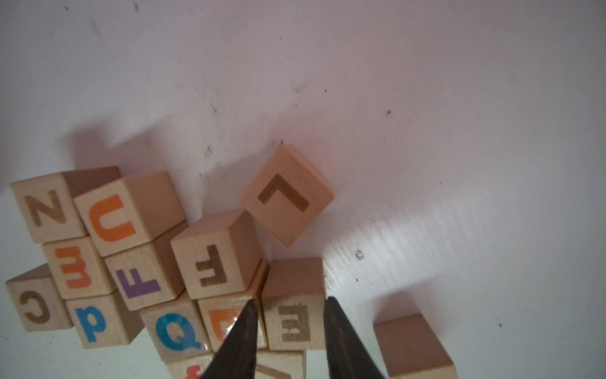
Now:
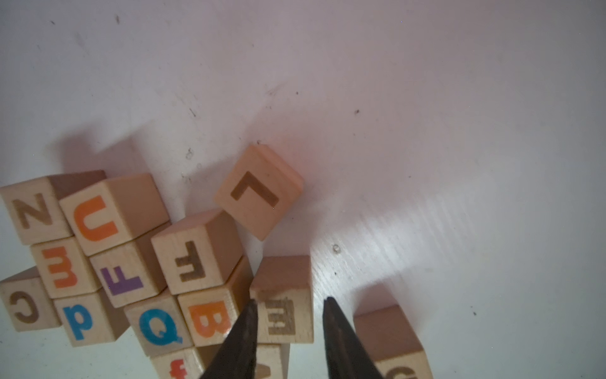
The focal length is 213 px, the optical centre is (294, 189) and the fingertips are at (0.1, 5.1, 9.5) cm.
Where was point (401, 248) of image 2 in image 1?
[427, 256]
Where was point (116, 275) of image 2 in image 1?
[133, 277]
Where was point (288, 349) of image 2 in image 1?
[305, 357]
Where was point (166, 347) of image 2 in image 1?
[183, 353]
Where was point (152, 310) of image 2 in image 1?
[169, 315]
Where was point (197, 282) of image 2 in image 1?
[218, 288]
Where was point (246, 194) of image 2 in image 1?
[274, 197]
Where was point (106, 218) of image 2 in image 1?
[123, 218]
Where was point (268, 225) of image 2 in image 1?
[296, 230]
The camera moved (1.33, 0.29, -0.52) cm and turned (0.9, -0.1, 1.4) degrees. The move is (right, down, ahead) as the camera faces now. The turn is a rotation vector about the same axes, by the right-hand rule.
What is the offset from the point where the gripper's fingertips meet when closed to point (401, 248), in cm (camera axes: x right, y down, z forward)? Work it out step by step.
Same point in image 1: (427, 256)
Lens distortion: small
Without the rotation = (427, 256) rotated by (-0.9, 0.1, -1.4) degrees = (430, 256)
Shift in x = 430 - 401 = 29 px
Pixels from centre = 430 - 294 = 136 px
Depth = (focal length * move right - pixels from centre * move ahead) / shift = (213 * 1.33 - 136 * (-0.52)) / 29 = (283.29 - (-70.72)) / 29 = 354.01 / 29 = 12.2 cm
Right of the camera: about 6.2 cm
Down from the camera: about 3.2 cm
Offset = (right, down, depth) - fingertips = (6.2, 3.2, 12.2) - (0.1, 5.1, 9.5) = (6.1, -1.9, 2.7) cm
Between the fingers? no
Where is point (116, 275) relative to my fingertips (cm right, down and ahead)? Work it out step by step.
Same point in image 1: (133, 277)
Lens distortion: small
Without the rotation = (133, 277) rotated by (-0.9, 0.1, -1.4) degrees = (135, 285)
Shift in x = 135 - 116 = 19 px
Pixels from centre = 135 - 294 = -159 px
Depth = (focal length * move right - pixels from centre * move ahead) / shift = (213 * 1.33 - (-159) * (-0.52)) / 19 = (283.29 - 82.68) / 19 = 200.61 / 19 = 10.6 cm
Right of the camera: about -8.9 cm
Down from the camera: about 4.0 cm
Offset = (right, down, depth) - fingertips = (-8.9, 4.0, 10.6) - (0.1, 5.1, 9.5) = (-9.0, -1.1, 1.1) cm
Between the fingers? no
